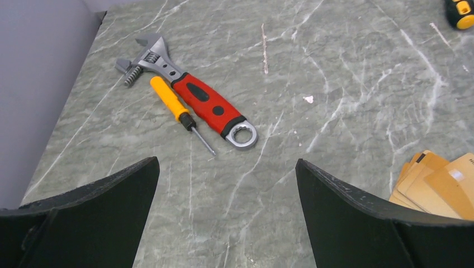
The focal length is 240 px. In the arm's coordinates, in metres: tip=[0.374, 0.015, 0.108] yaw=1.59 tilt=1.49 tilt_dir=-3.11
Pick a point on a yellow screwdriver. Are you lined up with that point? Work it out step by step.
Yellow screwdriver: at (173, 105)
Where the gripper would land, going straight down: (243, 209)
Error right in the image ≈ -0.079 m
Error up in the image ≈ 0.118 m
Image right, in the arm's axes = (cos(yaw), sin(yaw)) = (cos(1.59), sin(1.59)) = (-0.019, 1.000)
Image up, in the arm's axes = (-sin(yaw), cos(yaw)) = (-1.000, -0.019)
Move = error right · image right + error up · image up = -0.079 · (-0.019, 1.000) + 0.118 · (-1.000, -0.019) = (-0.116, -0.081) m
New position = tip + move = (0.374, 0.015) + (-0.116, -0.081) = (0.258, -0.066) m
Distance to move = √((-0.116)² + (-0.081)²) = 0.141 m
Lined up (within 0.02 m)? 0.141 ≥ 0.02, so no
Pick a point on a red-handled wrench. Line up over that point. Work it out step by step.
Red-handled wrench: at (207, 103)
Where the gripper would land, going straight down: (243, 209)
Error right in the image ≈ -0.038 m
Error up in the image ≈ 0.117 m
Image right, in the arm's axes = (cos(yaw), sin(yaw)) = (cos(1.59), sin(1.59)) = (-0.019, 1.000)
Image up, in the arm's axes = (-sin(yaw), cos(yaw)) = (-1.000, -0.019)
Move = error right · image right + error up · image up = -0.038 · (-0.019, 1.000) + 0.117 · (-1.000, -0.019) = (-0.116, -0.040) m
New position = tip + move = (0.374, 0.015) + (-0.116, -0.040) = (0.258, -0.025) m
Distance to move = √((-0.116)² + (-0.040)²) = 0.123 m
Already lined up (within 0.02 m)? 0.123 ≥ 0.02, so no
